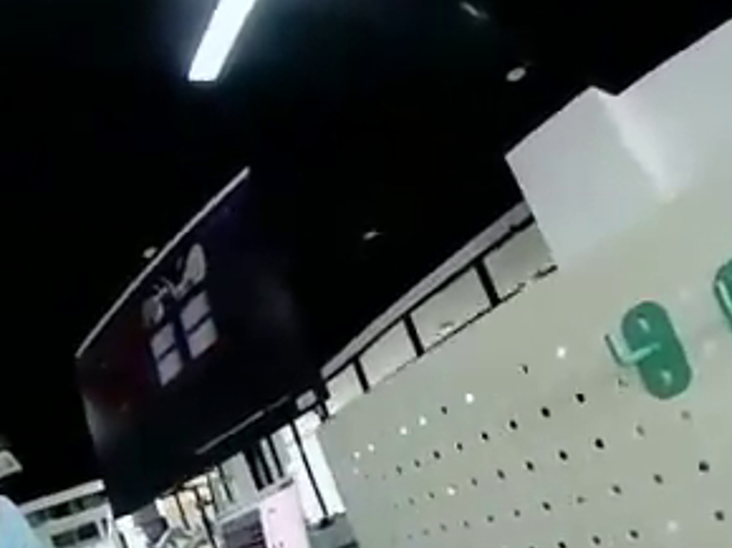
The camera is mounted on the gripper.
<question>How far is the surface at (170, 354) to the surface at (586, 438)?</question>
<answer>About 70.4 cm.</answer>
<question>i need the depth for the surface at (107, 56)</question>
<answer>About 205.3 cm.</answer>
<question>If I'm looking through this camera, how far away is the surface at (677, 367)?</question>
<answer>About 20.5 cm.</answer>
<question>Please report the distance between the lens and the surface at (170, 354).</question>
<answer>About 80.6 cm.</answer>
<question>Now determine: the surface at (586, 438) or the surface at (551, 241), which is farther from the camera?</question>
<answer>The surface at (551, 241).</answer>
